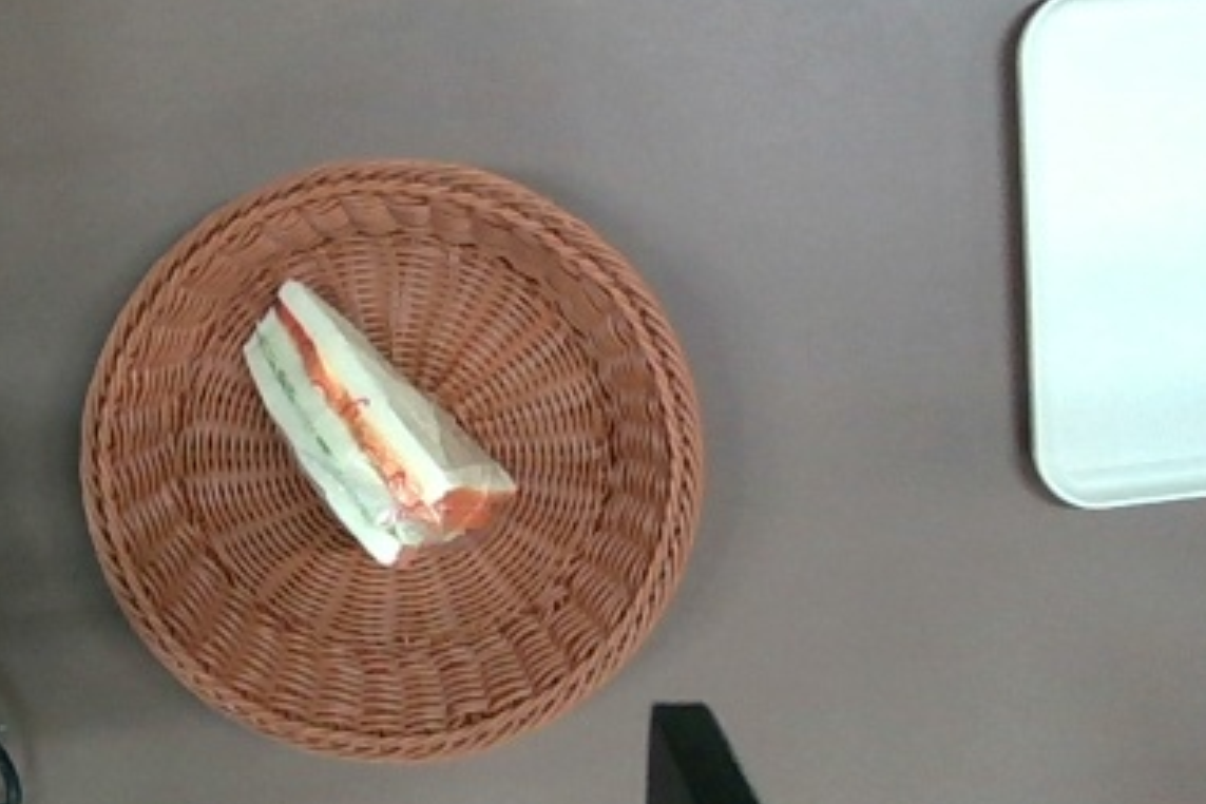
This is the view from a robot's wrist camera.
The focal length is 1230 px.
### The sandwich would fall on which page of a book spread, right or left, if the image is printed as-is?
left

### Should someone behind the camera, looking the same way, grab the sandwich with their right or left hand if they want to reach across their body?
right

